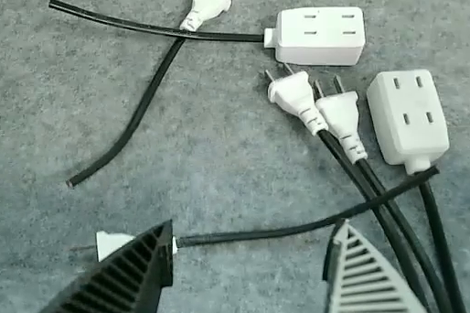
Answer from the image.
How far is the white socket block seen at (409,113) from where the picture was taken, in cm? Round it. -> 22 centimetres
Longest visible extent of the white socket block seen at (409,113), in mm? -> 57 millimetres
